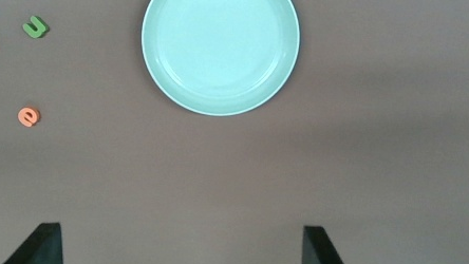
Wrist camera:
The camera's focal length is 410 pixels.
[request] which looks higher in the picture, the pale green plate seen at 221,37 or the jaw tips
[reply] The pale green plate seen at 221,37.
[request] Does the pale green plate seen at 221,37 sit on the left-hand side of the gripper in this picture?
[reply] No.
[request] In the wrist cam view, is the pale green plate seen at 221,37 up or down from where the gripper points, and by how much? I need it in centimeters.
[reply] Up 8 centimetres.
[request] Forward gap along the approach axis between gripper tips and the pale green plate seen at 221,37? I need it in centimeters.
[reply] 38 centimetres.
